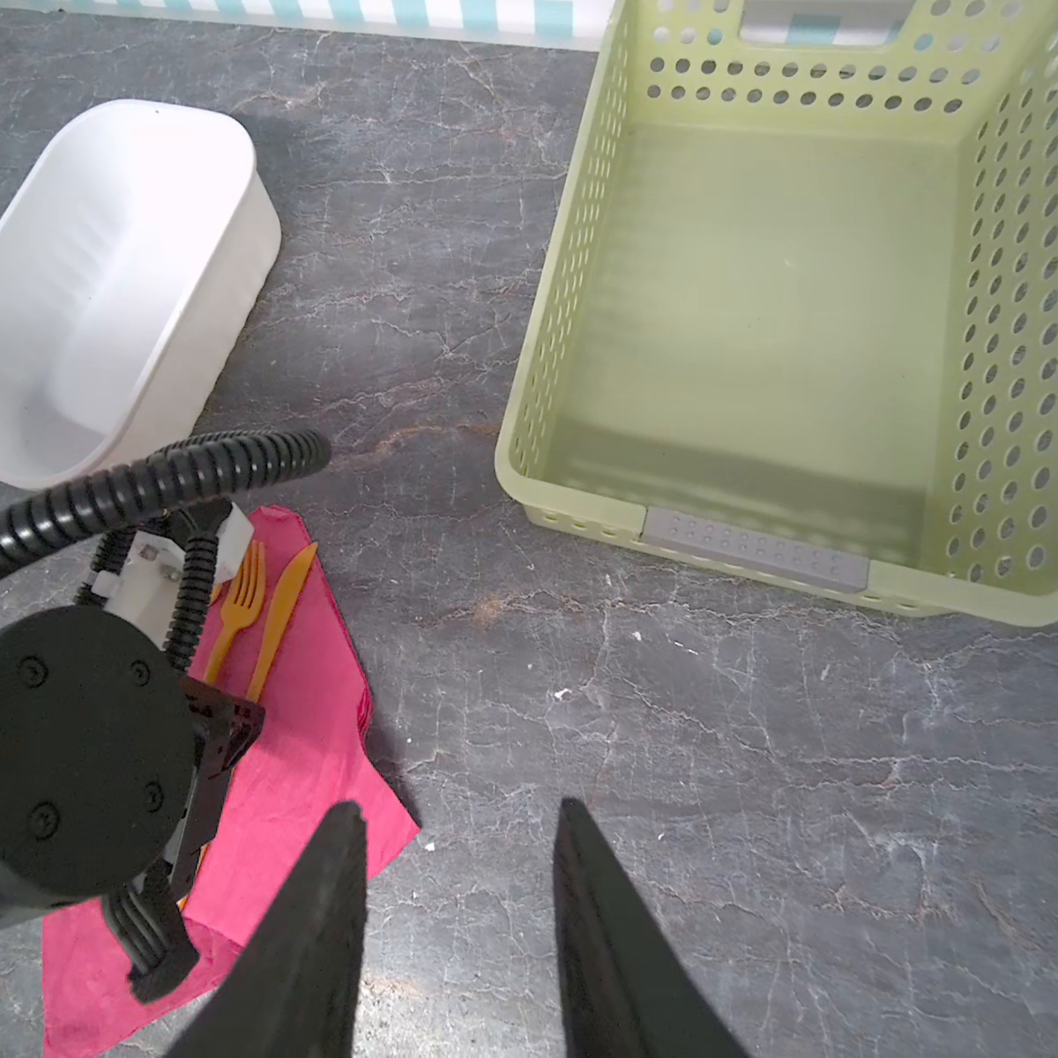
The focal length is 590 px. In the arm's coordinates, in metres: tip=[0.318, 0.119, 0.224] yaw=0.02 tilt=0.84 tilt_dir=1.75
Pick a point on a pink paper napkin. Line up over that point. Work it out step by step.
Pink paper napkin: pixel (305, 769)
Where the gripper would land: (526, 775)
Error right in the image: about -0.114 m
Error up in the image: about 0.002 m
Image right, in the arm's axes = (cos(yaw), sin(yaw)) = (cos(0.02), sin(0.02)) = (1.000, 0.020)
Image up, in the arm's axes = (-sin(yaw), cos(yaw)) = (-0.020, 1.000)
Move = error right * image right + error up * image up = -0.114 * (1.000, 0.020) + 0.002 * (-0.020, 1.000) = (-0.114, 0.000) m
New position = tip + move = (0.318, 0.119) + (-0.114, 0.000) = (0.204, 0.119) m
Length of the move = sqrt((-0.114)^2 + 0.000^2) = 0.114 m
Already lined up (within 0.02 m)? 0.114 >= 0.02, so no
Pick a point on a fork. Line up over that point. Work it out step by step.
Fork: pixel (240, 607)
Where the gripper would land: (526, 775)
Error right in the image: about -0.160 m
Error up in the image: about 0.082 m
Image right, in the arm's axes = (cos(yaw), sin(yaw)) = (cos(0.02), sin(0.02)) = (1.000, 0.020)
Image up, in the arm's axes = (-sin(yaw), cos(yaw)) = (-0.020, 1.000)
Move = error right * image right + error up * image up = -0.160 * (1.000, 0.020) + 0.082 * (-0.020, 1.000) = (-0.162, 0.079) m
New position = tip + move = (0.318, 0.119) + (-0.162, 0.079) = (0.156, 0.198) m
Length of the move = sqrt((-0.162)^2 + 0.079^2) = 0.180 m
Already lined up (within 0.02 m)? 0.180 >= 0.02, so no
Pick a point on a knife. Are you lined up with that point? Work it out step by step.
Knife: pixel (287, 589)
Where the gripper would land: (526, 775)
Error right in the image: about -0.131 m
Error up in the image: about 0.091 m
Image right, in the arm's axes = (cos(yaw), sin(yaw)) = (cos(0.02), sin(0.02)) = (1.000, 0.020)
Image up, in the arm's axes = (-sin(yaw), cos(yaw)) = (-0.020, 1.000)
Move = error right * image right + error up * image up = -0.131 * (1.000, 0.020) + 0.091 * (-0.020, 1.000) = (-0.133, 0.088) m
New position = tip + move = (0.318, 0.119) + (-0.133, 0.088) = (0.185, 0.207) m
Length of the move = sqrt((-0.133)^2 + 0.088^2) = 0.159 m
Lined up (within 0.02 m)? 0.159 >= 0.02, so no
